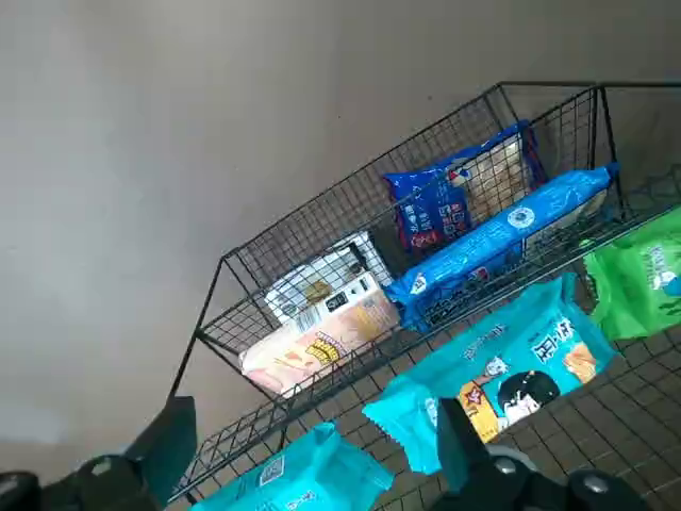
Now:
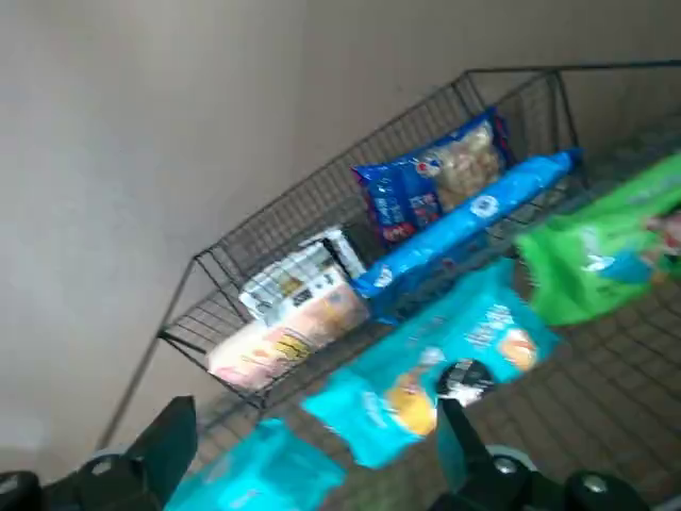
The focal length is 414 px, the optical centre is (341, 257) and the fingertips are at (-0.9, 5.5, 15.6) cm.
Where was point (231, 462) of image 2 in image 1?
[285, 464]
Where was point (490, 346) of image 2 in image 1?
[553, 358]
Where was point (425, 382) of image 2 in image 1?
[489, 391]
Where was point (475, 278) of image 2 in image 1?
[536, 290]
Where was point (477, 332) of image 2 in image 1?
[541, 344]
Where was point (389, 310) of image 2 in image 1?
[423, 318]
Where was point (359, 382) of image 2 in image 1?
[418, 389]
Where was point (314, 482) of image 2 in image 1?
[364, 486]
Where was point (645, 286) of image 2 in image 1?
out of view
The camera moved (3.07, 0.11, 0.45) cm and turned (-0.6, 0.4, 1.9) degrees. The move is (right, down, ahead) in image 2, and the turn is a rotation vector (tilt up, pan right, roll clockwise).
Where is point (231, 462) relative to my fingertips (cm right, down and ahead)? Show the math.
Same point in image 1: (285, 464)
Lens distortion: small
Corrected for the turn = (285, 464) rotated by (0.6, -0.4, -1.9) degrees = (289, 461)
Parallax in x = 289 - 231 = 58 px
Pixels from centre = 289 - 341 = -52 px
Depth = (focal length · move right - pixels from centre · move ahead) / parallax = (414 · 3.07 - (-52) · 0.45) / 58 = (1270.98 - (-23.4)) / 58 = 1294.38 / 58 = 22.3 cm
Right of the camera = (x - centre x) · depth / focal length = (231 - 341) · 22.3 / 414 = -5.9 cm
Down from the camera = (y - centre y) · depth / focal length = (462 - 257) · 22.3 / 414 = 11.0 cm
From the fingertips = (right, down, depth) - fingertips = (-5.9, 11.0, 22.3) - (-0.9, 5.5, 15.6) = (-5.0, 5.5, 6.7) cm
Would closing now pinch that exact spot? no
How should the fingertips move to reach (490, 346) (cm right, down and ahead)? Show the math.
Same point in image 1: (553, 358)
Lens distortion: small
Corrected for the turn = (553, 358) rotated by (0.6, -0.4, -1.9) degrees = (552, 346)
Parallax in x = 552 - 490 = 62 px
Pixels from centre = 552 - 341 = 211 px
Depth = (focal length · move right - pixels from centre · move ahead) / parallax = (414 · 3.07 - 211 · 0.45) / 62 = (1270.98 - 94.95) / 62 = 1176.03 / 62 = 19.0 cm
Right of the camera = (x - centre x) · depth / focal length = (490 - 341) · 19.0 / 414 = 6.8 cm
Down from the camera = (y - centre y) · depth / focal length = (346 - 257) · 19.0 / 414 = 4.1 cm
From the fingertips = (right, down, depth) - fingertips = (6.8, 4.1, 19.0) - (-0.9, 5.5, 15.6) = (7.7, -1.4, 3.4) cm
Would closing now pinch that exact spot? no
